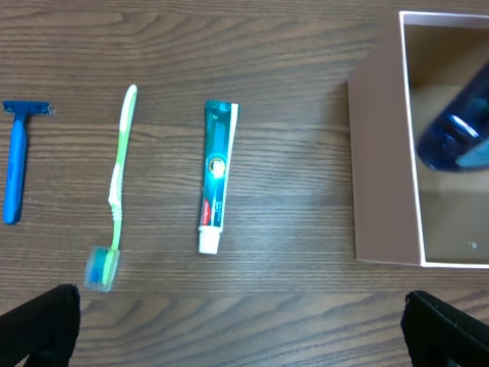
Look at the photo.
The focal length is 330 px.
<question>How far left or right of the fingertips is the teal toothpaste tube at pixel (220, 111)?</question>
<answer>0.022 m to the left</answer>
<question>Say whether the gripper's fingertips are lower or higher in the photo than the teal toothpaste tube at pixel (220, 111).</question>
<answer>lower</answer>
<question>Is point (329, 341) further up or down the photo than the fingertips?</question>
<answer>down</answer>
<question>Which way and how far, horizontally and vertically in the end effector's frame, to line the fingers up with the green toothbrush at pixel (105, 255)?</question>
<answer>0.117 m to the left, 0.105 m down</answer>
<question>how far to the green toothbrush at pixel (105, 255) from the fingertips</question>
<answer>0.220 m</answer>
